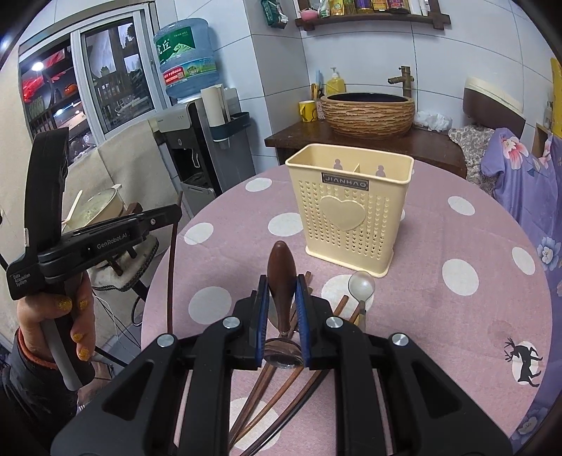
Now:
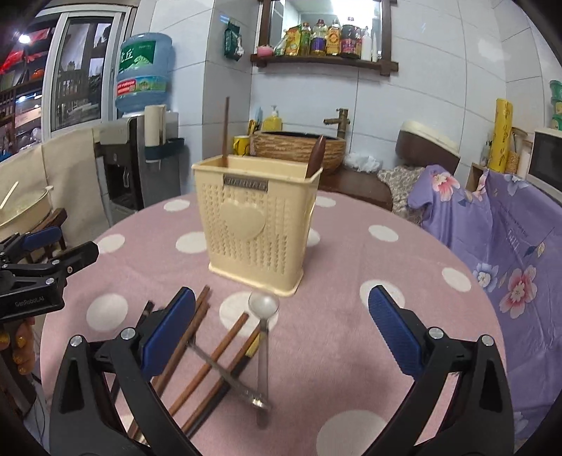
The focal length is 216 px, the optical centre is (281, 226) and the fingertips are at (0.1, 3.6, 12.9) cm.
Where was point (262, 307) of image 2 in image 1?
[360, 290]
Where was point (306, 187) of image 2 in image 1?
[404, 185]
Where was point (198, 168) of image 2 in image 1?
[292, 165]
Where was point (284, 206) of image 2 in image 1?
[384, 202]
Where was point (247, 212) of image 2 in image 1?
[347, 207]
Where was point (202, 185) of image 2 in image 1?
[298, 181]
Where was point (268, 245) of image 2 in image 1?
[366, 235]
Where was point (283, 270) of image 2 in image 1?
[379, 256]
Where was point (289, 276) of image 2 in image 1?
[384, 260]
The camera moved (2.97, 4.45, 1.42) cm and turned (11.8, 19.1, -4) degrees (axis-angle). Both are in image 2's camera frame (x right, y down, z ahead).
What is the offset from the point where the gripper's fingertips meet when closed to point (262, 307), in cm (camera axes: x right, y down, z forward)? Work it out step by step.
In image 1: (360, 290)
Lens distortion: small
Without the rotation = (360, 290) rotated by (-11.8, -19.1, 4) degrees = (282, 340)
Disparity in y = 340 - 307 = 33 px
Pixels from centre = 340 - 226 = 114 px
Depth = (focal length * move down - pixels from centre * move ahead) / disparity = (216 * 4.45 - 114 * 1.42) / 33 = (961.2 - 161.88) / 33 = 799.32 / 33 = 24.2 cm
Right of the camera ~ -2.3 cm
Down from the camera ~ 9.5 cm
From the fingertips = (right, down, depth) - fingertips = (-2.3, 9.5, 24.2) - (0.1, 3.6, 12.9) = (-2.4, 5.9, 11.3) cm
If I closed now, would that point be between the fingertips? no
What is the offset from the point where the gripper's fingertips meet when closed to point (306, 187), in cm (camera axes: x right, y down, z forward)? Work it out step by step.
In image 1: (404, 185)
Lens distortion: noticeable, but triangulation still works here
Without the rotation = (404, 185) rotated by (-11.8, -19.1, 4) degrees = (321, 238)
Disparity in y = 238 - 187 = 51 px
Pixels from centre = 238 - 226 = 12 px
Depth = (focal length * move down - pixels from centre * move ahead) / disparity = (216 * 4.45 - 12 * 1.42) / 51 = (961.2 - 17.04) / 51 = 944.16 / 51 = 18.5 cm
Right of the camera = (x - centre x) * depth / focal length = (306 - 281) * 18.5 / 216 = 2.1 cm
Down from the camera = (y - centre y) * depth / focal length = (187 - 226) * 18.5 / 216 = -3.3 cm
From the fingertips = (right, down, depth) - fingertips = (2.1, -3.3, 18.5) - (0.1, 3.6, 12.9) = (2.0, -6.9, 5.6) cm
If I closed now, would that point be between the fingertips? no
